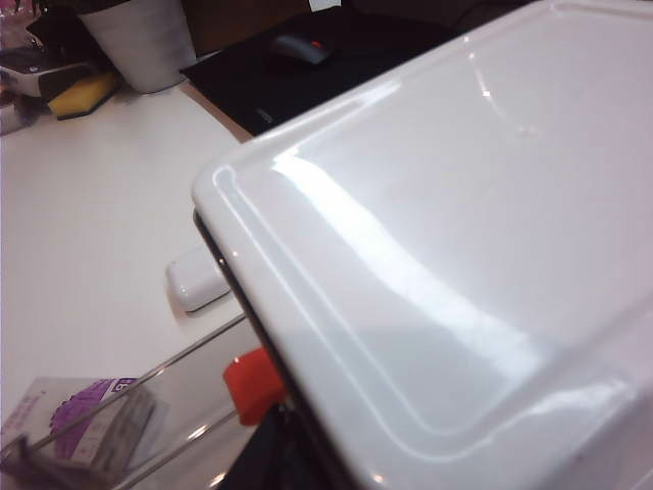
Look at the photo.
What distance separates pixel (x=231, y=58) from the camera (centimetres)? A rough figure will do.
71 cm
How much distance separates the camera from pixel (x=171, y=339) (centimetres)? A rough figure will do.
33 cm
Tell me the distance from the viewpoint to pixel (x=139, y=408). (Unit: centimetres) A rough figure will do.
27 cm
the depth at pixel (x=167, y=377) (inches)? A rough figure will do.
12 in
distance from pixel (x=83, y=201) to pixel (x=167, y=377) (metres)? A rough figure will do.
0.32 m
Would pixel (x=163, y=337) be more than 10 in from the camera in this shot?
Yes
